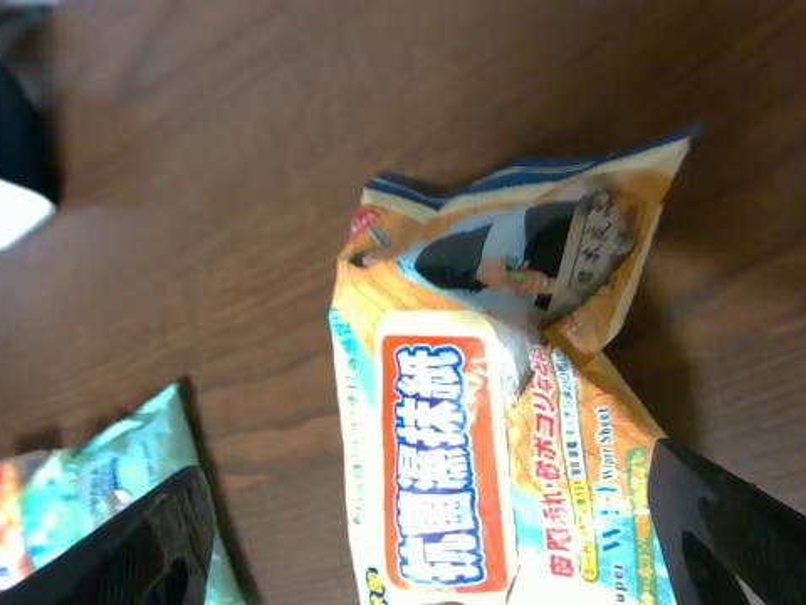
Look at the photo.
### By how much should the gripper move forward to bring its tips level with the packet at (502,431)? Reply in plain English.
Counting only the direction the gripper points, the packet at (502,431) is ahead of the jaw tips by 0.057 meters.

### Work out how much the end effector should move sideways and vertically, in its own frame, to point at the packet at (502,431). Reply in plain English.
In the gripper's frame, pointing the fingers straight at the packet at (502,431) calls for a shift of 0.026 meters to the right and 0.029 meters down.

